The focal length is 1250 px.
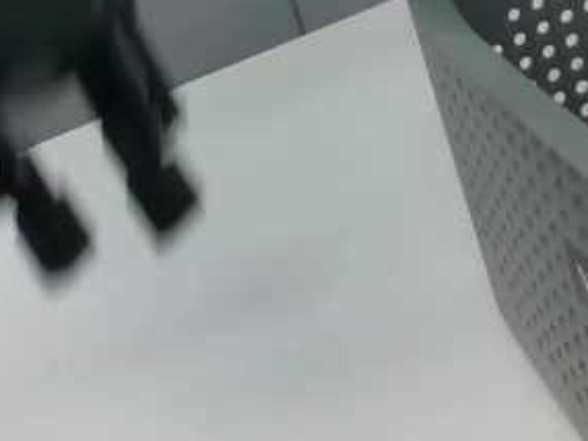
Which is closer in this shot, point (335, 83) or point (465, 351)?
point (465, 351)

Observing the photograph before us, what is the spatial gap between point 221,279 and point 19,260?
0.123m

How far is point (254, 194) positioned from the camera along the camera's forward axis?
60.7cm

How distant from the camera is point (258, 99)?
68.6 cm

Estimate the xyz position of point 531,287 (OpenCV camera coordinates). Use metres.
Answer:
(0.073, 0.021, 0.402)

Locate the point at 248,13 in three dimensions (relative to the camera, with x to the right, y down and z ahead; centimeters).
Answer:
(-3.0, -14.1, 84.2)

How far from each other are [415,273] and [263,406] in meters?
0.089

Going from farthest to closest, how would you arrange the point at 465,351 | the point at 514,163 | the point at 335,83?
the point at 335,83 → the point at 465,351 → the point at 514,163

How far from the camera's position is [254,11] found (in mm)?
844

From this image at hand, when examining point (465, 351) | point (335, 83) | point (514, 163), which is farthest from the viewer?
point (335, 83)

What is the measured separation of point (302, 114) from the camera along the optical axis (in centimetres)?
65.9

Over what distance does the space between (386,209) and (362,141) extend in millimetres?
64

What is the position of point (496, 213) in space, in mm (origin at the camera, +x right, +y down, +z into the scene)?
(63, -3, 404)

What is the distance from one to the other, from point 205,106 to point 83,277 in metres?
0.150

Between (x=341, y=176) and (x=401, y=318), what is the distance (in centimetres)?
11.5

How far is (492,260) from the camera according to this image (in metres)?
0.446

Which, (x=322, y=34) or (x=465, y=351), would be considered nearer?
(x=465, y=351)

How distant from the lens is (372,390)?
18.64 inches

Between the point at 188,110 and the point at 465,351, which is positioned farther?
the point at 188,110

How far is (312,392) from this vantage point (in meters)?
0.482

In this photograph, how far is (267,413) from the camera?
1.571ft

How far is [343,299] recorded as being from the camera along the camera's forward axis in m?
0.522

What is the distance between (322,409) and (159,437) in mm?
65
